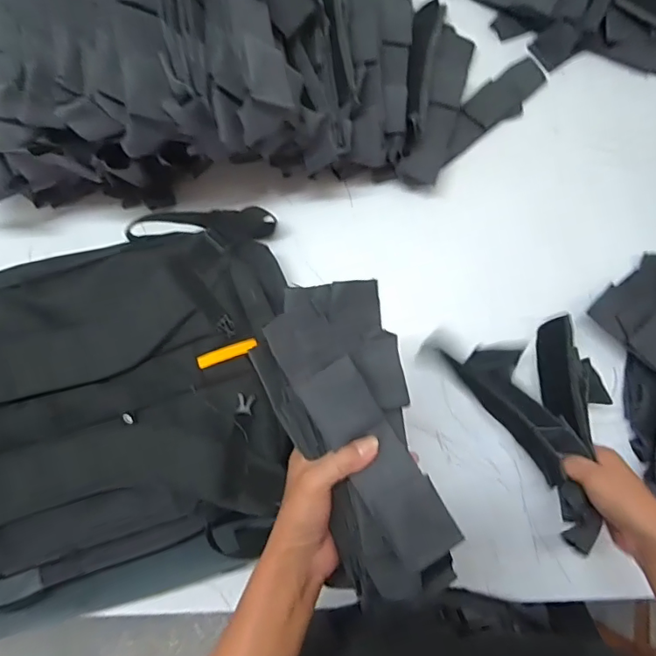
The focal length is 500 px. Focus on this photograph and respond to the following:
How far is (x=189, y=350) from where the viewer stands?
0.506m

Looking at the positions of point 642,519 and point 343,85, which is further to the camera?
point 343,85

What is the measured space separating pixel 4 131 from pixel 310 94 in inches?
11.40

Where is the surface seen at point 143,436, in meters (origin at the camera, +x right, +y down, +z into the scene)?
(-0.184, 0.108, 0.500)

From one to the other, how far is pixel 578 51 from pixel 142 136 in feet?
1.766

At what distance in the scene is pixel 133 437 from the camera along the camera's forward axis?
1.639 feet

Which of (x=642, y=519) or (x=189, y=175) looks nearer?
(x=642, y=519)

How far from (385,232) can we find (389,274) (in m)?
0.050

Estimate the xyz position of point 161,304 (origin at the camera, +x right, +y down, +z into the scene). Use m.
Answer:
(-0.168, -0.023, 0.505)

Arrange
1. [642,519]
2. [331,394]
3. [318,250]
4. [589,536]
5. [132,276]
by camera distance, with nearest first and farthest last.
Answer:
1. [331,394]
2. [642,519]
3. [589,536]
4. [132,276]
5. [318,250]

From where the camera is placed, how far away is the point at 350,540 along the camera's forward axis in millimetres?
359

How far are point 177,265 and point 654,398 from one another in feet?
1.665

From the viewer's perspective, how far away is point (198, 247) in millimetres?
504

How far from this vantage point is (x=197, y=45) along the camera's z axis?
404 millimetres

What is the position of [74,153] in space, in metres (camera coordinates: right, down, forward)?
(-0.236, -0.163, 0.466)

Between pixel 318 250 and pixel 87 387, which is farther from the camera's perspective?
pixel 318 250

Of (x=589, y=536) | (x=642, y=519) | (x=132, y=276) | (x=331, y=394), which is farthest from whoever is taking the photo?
(x=132, y=276)

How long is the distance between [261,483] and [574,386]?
0.314 meters

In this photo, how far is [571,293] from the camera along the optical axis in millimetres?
564

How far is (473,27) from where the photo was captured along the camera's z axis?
622mm

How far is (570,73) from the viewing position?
60.5cm

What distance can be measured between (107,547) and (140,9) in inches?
19.20

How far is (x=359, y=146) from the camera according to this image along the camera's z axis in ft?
1.732
